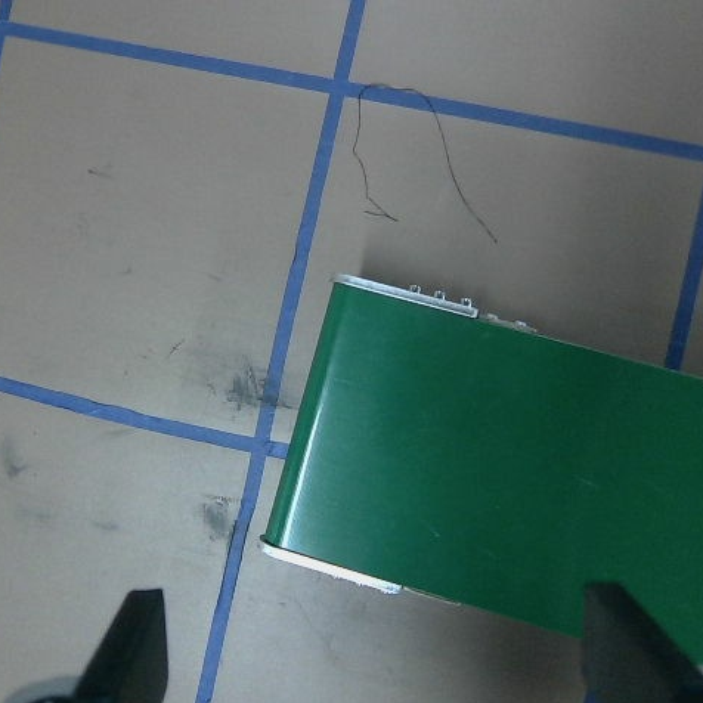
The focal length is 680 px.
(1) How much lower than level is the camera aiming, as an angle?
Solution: Roughly 87 deg
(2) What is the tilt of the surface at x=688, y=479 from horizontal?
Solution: Roughly 1 deg
